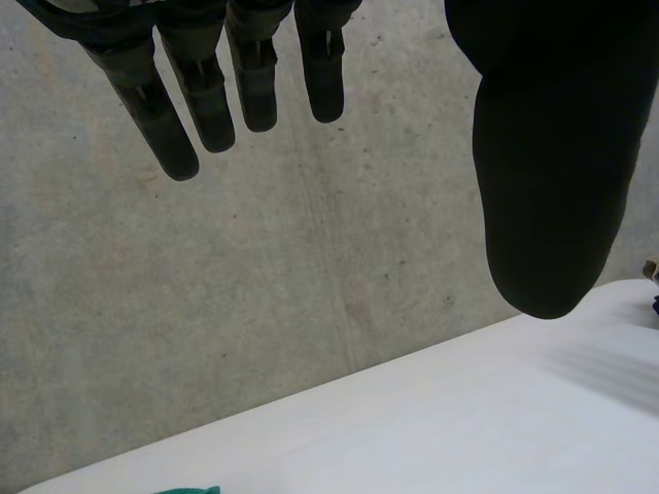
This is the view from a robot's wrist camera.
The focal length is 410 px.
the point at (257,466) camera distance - 19 inches.
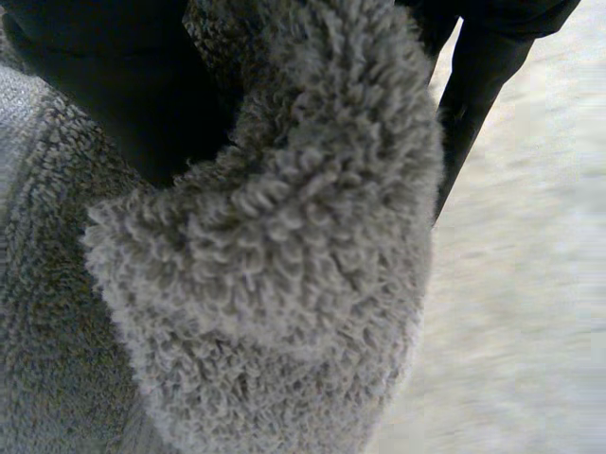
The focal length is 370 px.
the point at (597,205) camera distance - 21 inches.
